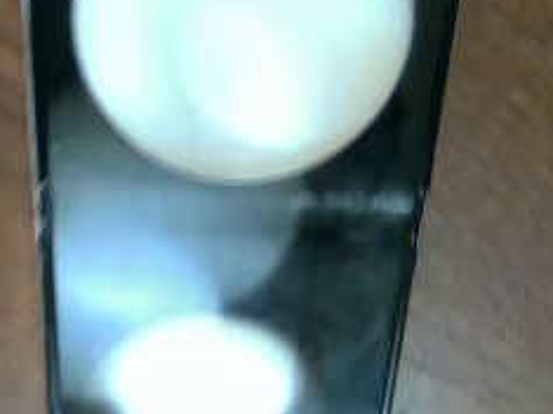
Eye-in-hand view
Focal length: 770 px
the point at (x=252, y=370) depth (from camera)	6.4 inches
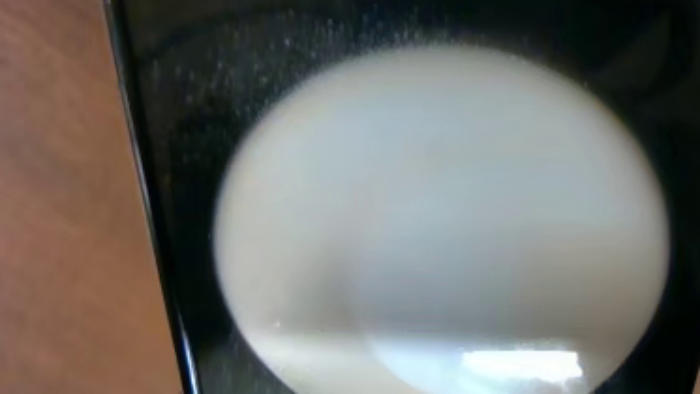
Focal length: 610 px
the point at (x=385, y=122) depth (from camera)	2.9 inches
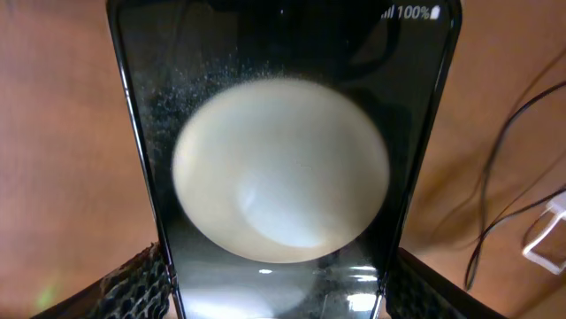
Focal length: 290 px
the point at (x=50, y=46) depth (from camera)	6.8 inches
